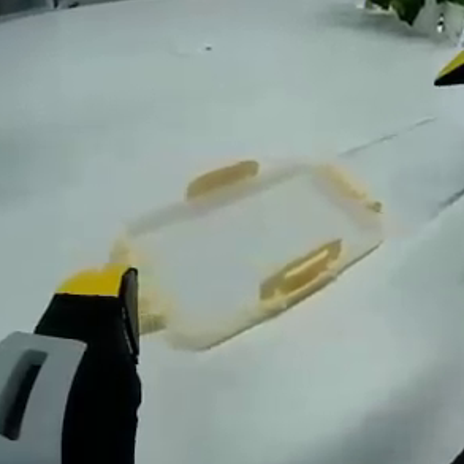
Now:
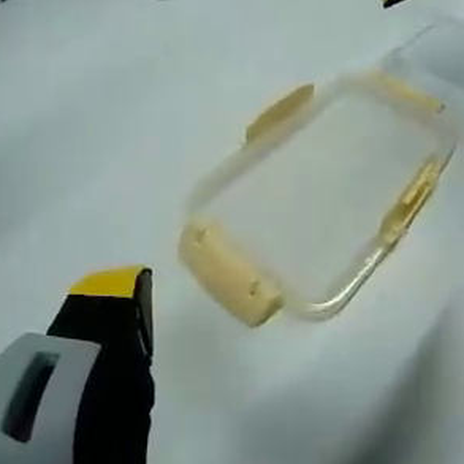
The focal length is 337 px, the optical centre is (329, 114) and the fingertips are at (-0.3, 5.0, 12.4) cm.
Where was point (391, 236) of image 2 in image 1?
[272, 303]
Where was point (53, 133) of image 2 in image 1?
[51, 142]
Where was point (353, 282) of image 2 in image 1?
[229, 330]
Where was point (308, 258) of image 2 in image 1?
[201, 300]
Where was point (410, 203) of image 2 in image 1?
[295, 279]
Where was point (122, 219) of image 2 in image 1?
[78, 225]
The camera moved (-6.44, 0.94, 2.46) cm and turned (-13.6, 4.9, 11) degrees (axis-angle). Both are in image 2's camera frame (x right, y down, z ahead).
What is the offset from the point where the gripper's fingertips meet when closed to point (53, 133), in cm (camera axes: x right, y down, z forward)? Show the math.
Same point in image 1: (51, 142)
Lens distortion: too large to triangulate
Estimated depth ~ 22.4 cm
Right of the camera ~ -24.6 cm
Down from the camera ~ 1.7 cm
From the fingertips = (right, down, depth) - fingertips = (-24.6, 1.7, 22.4) - (-0.3, 5.0, 12.4) = (-24.3, -3.3, 10.0) cm
Between the fingers? no
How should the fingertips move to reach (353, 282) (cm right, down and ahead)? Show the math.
Same point in image 1: (229, 330)
Lens distortion: too large to triangulate
Estimated depth ~ 15.7 cm
Right of the camera ~ 1.3 cm
Down from the camera ~ 8.6 cm
From the fingertips = (right, down, depth) - fingertips = (1.3, 8.6, 15.7) - (-0.3, 5.0, 12.4) = (1.6, 3.6, 3.3) cm
Between the fingers? no
